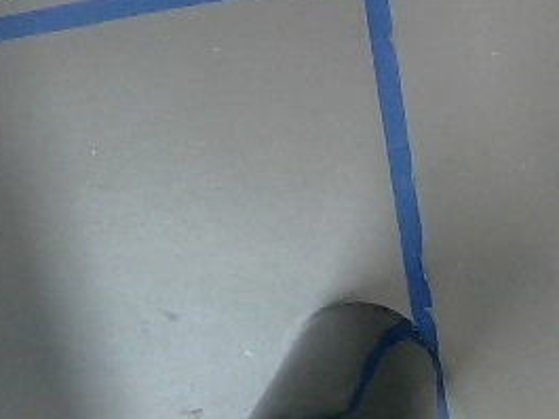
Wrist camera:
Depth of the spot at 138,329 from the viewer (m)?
0.441 m
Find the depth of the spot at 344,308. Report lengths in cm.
41.6 cm
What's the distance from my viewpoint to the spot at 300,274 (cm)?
42.6 cm
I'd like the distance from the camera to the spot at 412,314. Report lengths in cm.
42.1 cm
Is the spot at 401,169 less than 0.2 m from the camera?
No
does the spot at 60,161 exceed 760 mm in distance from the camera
No
